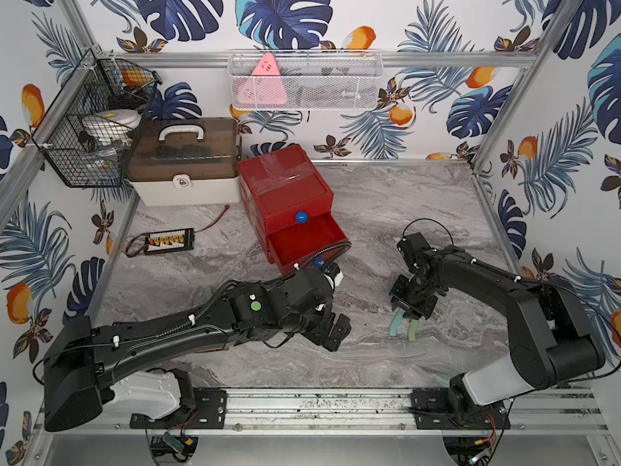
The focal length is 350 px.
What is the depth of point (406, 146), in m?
1.237
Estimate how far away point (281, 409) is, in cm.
77.4
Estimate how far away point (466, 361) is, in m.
0.832
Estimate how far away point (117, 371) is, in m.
0.423
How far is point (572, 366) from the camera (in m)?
0.451
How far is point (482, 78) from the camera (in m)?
1.021
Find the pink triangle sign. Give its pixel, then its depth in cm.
(267, 68), 90.1 cm
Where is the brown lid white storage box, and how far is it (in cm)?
(170, 162), 98.9 cm
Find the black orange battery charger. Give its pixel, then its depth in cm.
(169, 241), 101.2 cm
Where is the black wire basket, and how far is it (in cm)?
(88, 138), 86.2 cm
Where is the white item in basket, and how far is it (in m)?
(115, 128), 0.817 m
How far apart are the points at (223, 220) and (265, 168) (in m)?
0.261
